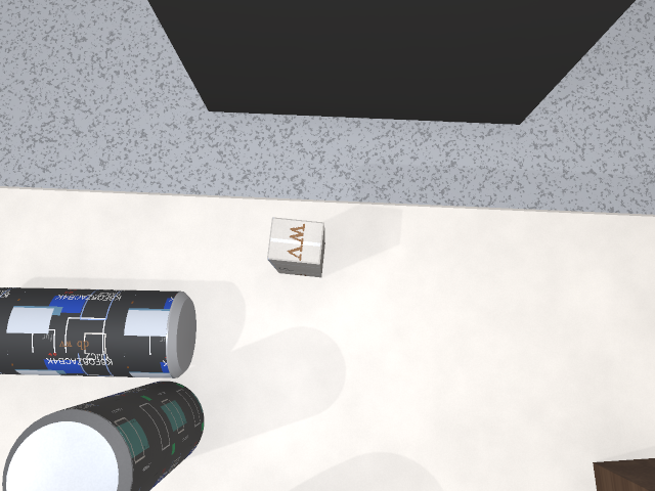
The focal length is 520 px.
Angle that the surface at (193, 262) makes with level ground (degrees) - 0 deg
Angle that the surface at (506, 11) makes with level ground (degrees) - 90 deg
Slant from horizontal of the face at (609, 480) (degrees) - 90 deg
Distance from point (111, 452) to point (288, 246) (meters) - 0.130 m
